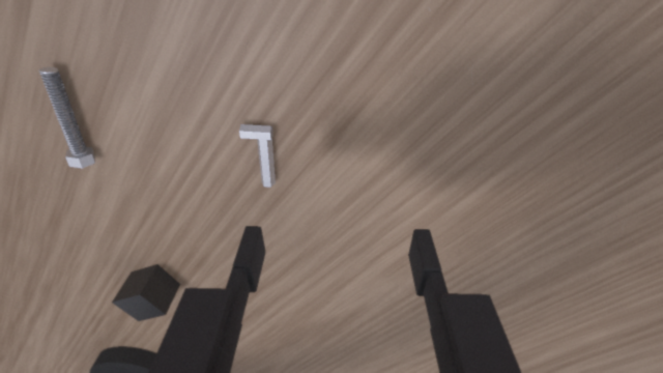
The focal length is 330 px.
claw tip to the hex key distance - 76 mm
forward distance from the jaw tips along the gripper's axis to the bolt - 64 mm
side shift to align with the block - left: 143 mm
